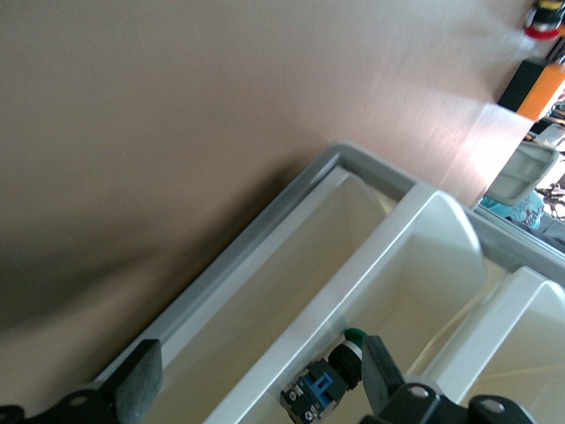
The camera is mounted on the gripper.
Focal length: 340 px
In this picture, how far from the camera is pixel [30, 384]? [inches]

I'd say 7.2 inches.

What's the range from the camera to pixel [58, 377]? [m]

Pixel [58, 377] sits about 0.196 metres away.

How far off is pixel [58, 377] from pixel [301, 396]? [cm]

Best guess: 14.5 centimetres.

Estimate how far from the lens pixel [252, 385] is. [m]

Looks like 0.164 metres.

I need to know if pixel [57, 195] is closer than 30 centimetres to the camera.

yes

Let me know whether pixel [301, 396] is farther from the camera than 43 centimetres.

no

